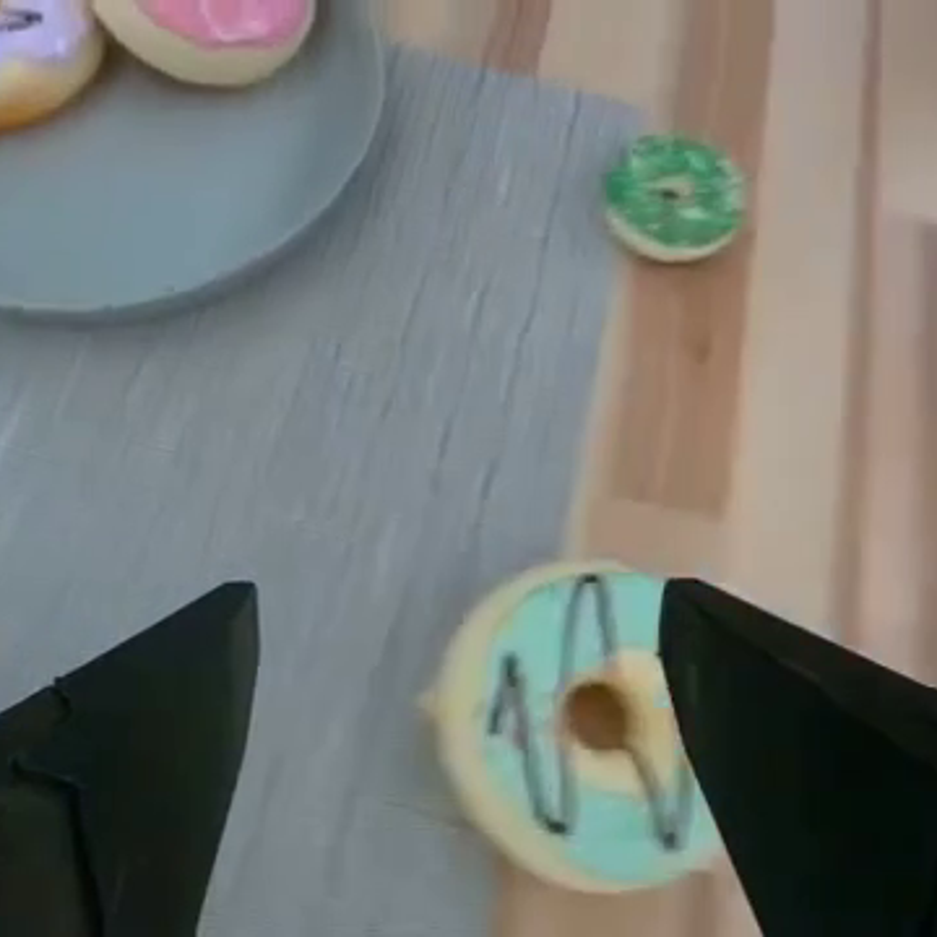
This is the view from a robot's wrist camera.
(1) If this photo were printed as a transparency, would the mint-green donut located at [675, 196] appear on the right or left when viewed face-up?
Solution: right
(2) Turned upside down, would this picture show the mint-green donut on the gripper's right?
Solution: no
